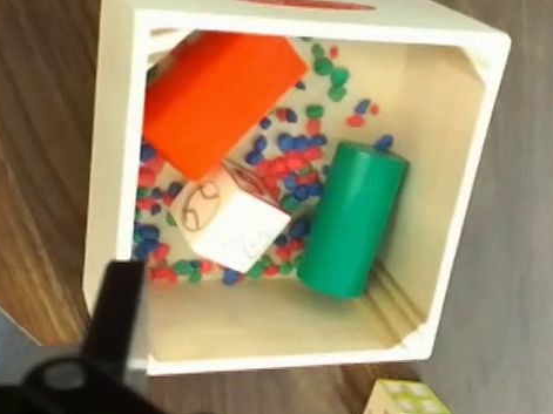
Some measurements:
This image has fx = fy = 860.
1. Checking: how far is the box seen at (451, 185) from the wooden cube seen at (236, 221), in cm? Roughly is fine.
8
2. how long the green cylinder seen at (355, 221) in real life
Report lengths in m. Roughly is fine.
0.06
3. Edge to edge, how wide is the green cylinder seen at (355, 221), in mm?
30
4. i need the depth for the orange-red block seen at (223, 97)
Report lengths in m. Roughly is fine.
0.30
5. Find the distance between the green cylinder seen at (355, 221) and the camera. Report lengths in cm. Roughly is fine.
35
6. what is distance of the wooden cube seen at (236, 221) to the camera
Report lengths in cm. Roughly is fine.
33
